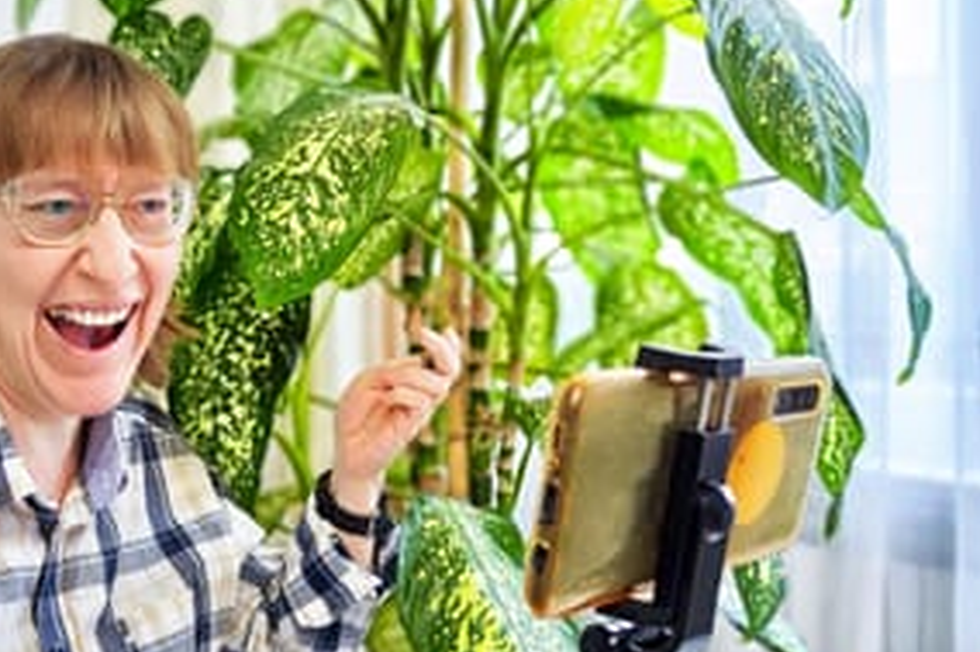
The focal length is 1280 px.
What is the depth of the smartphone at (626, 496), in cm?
69.2
